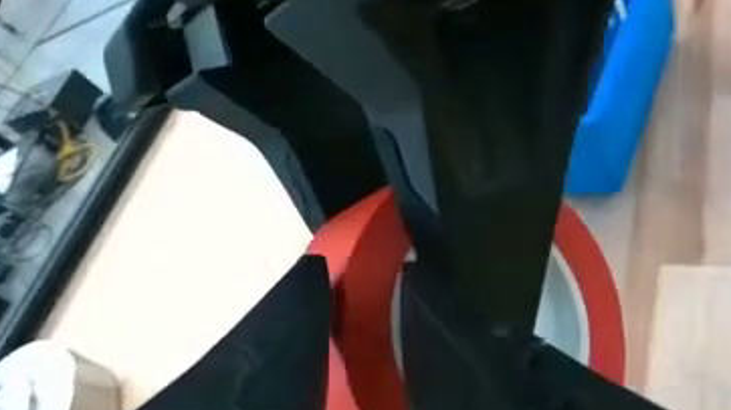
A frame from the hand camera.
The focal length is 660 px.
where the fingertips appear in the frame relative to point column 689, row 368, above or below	Above.
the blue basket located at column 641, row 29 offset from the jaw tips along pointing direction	15.6 cm.
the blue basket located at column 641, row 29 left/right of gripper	Right.
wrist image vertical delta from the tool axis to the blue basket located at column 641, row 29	2.2 cm up.
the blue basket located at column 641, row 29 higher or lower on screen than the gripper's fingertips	Higher.
